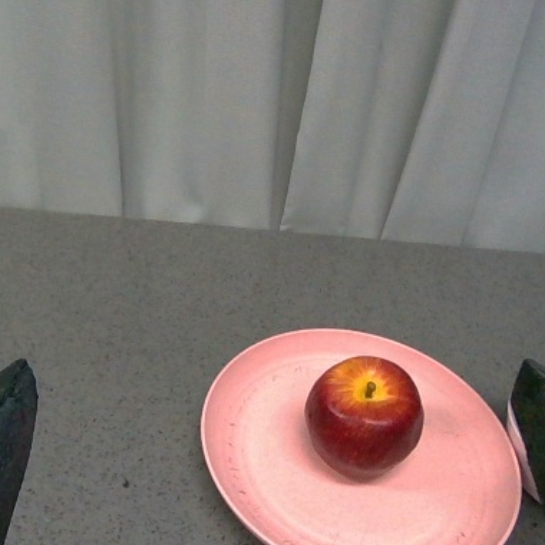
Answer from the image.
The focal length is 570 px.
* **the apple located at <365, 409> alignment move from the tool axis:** 0.088 metres right and 0.199 metres down
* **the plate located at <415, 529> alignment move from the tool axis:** 0.124 metres right and 0.273 metres down
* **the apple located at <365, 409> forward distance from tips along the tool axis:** 0.202 metres
